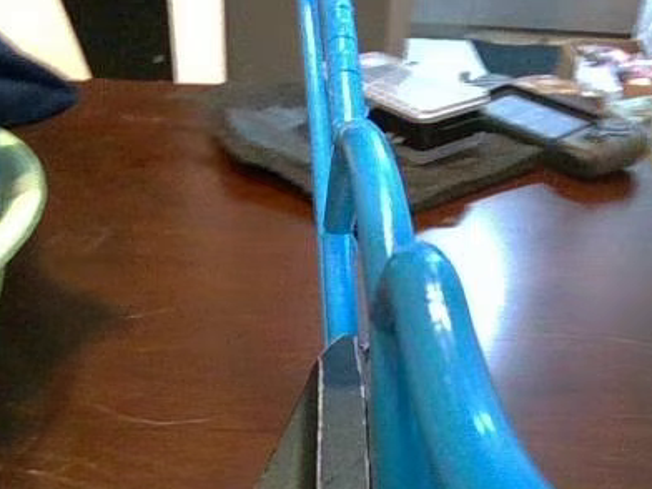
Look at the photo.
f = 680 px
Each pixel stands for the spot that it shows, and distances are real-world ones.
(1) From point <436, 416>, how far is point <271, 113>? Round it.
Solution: Roughly 57cm in a straight line.
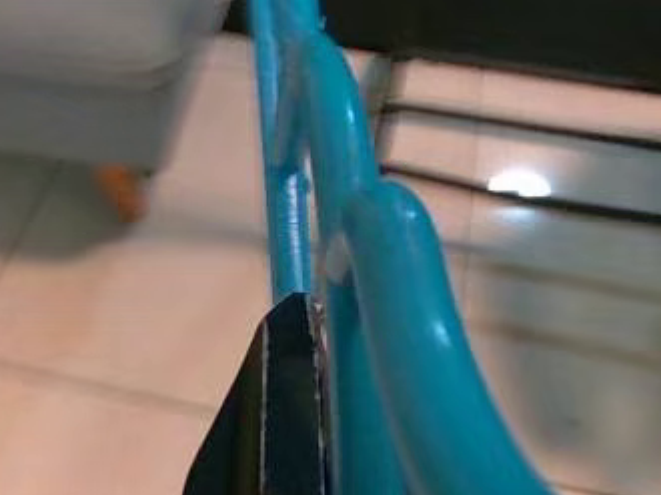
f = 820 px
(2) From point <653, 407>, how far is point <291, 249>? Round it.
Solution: Roughly 91cm in a straight line.
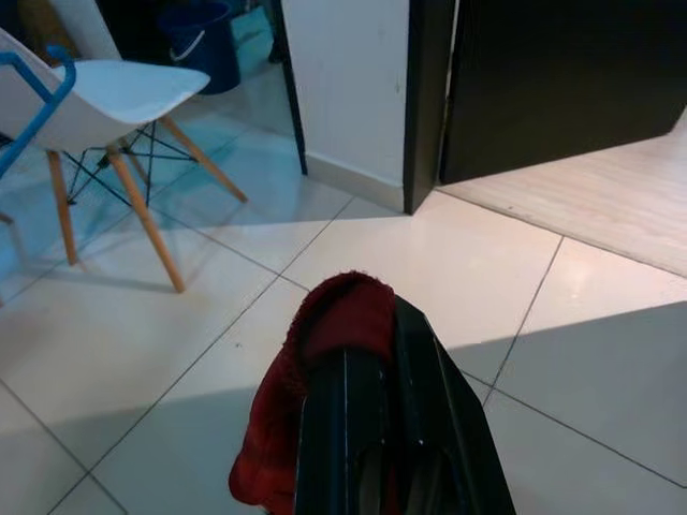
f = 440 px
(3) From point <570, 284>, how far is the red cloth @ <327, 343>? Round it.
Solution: Roughly 108cm in a straight line.
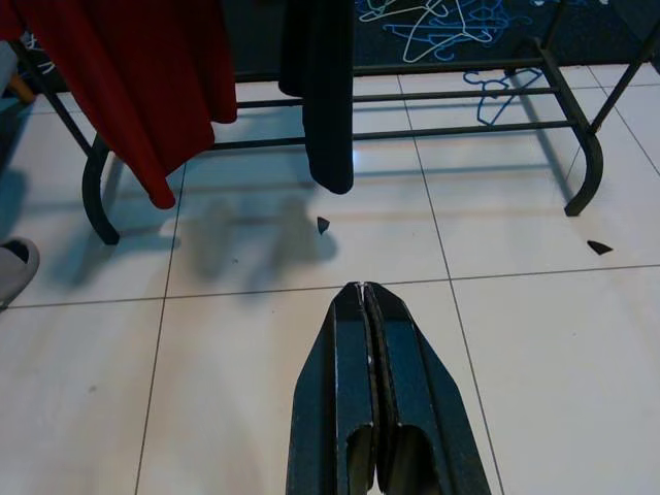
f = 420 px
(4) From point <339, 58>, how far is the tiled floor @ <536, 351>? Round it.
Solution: Roughly 63cm in a straight line.
